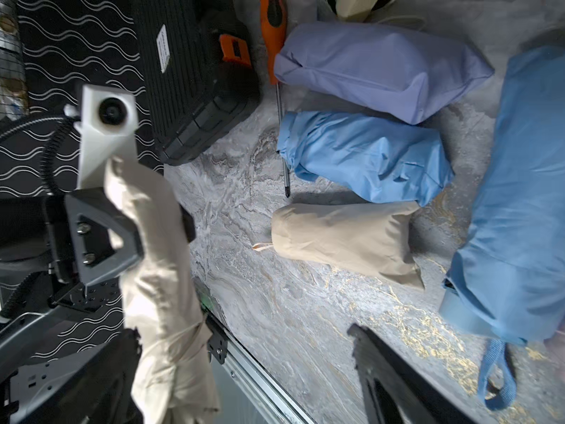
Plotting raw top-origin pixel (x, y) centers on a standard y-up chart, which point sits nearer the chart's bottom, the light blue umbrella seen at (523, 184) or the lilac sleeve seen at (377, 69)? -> the lilac sleeve
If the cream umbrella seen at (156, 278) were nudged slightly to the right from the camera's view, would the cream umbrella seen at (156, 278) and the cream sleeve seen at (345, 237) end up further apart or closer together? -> closer together
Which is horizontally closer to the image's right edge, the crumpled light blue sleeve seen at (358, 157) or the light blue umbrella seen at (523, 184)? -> the light blue umbrella
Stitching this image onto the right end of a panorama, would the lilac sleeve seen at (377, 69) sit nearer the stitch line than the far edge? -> no
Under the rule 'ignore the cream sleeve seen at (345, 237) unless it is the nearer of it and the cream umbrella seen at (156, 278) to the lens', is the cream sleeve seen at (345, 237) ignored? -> yes
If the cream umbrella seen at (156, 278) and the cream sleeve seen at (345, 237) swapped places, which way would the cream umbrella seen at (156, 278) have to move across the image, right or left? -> right
